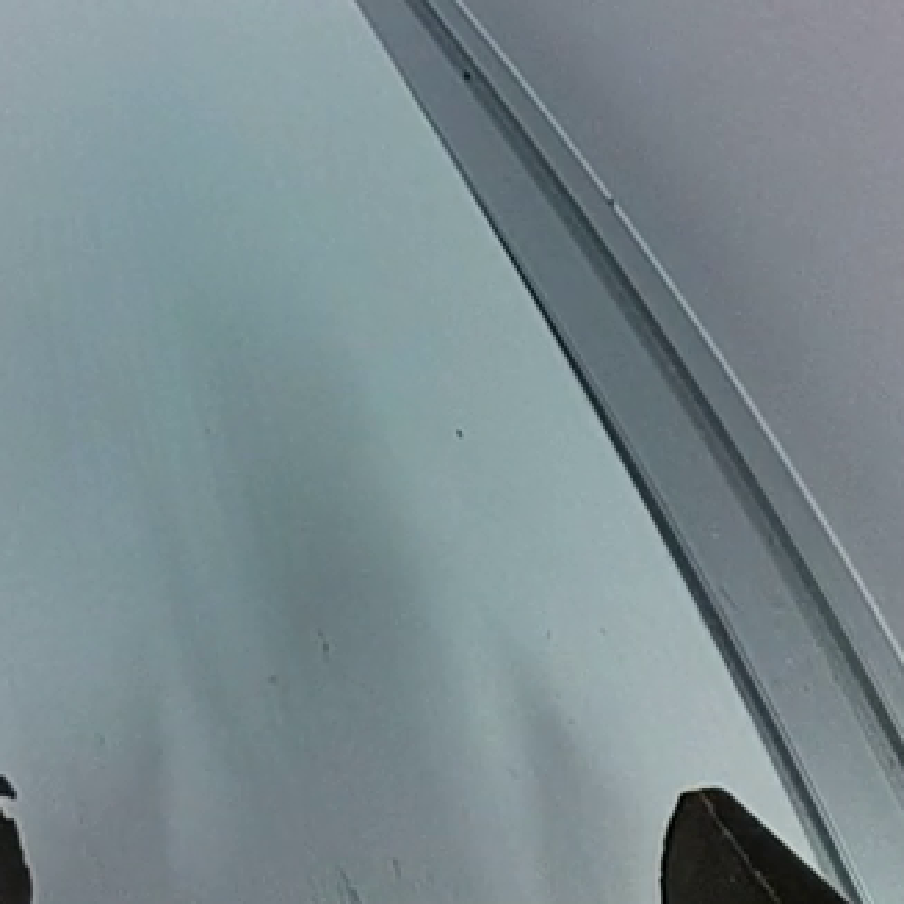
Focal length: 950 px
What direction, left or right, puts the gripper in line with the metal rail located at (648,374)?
Right
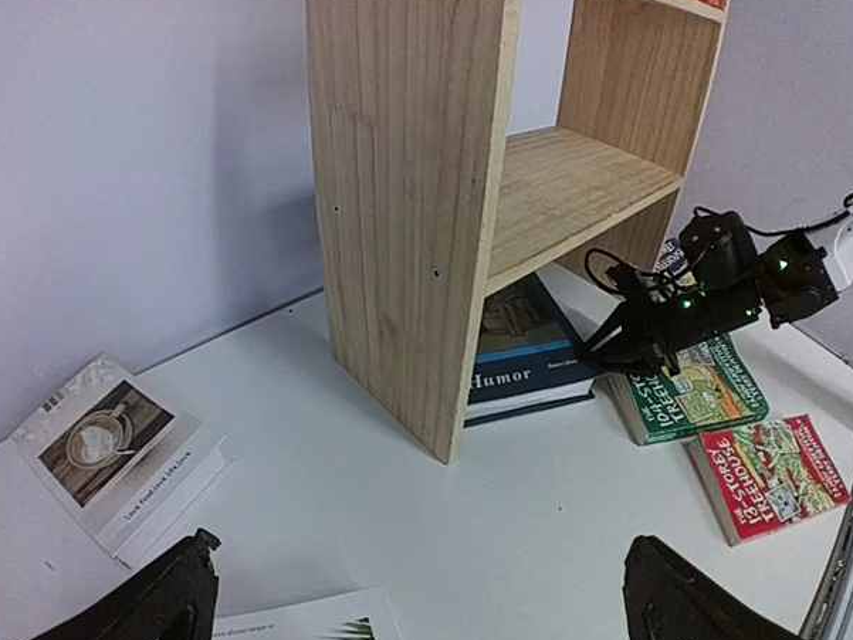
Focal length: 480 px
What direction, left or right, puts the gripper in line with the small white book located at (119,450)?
Left
